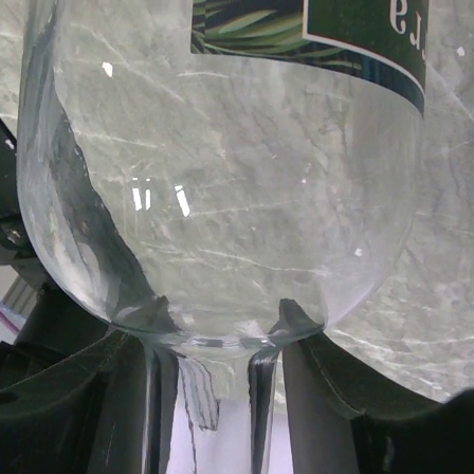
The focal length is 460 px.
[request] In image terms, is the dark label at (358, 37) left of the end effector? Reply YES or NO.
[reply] NO
